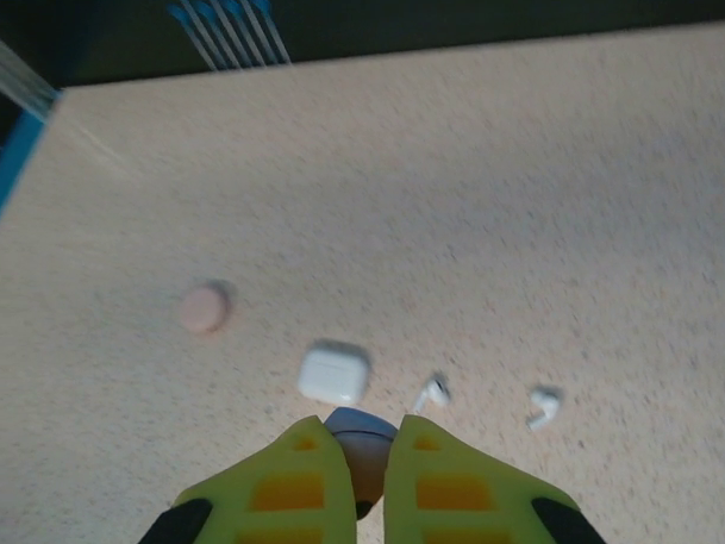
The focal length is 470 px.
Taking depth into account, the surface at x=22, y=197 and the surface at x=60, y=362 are 276 millimetres apart.
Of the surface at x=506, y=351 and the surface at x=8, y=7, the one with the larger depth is the surface at x=8, y=7.
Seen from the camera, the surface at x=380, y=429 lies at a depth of 85 millimetres.
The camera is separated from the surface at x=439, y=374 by 387 millimetres.
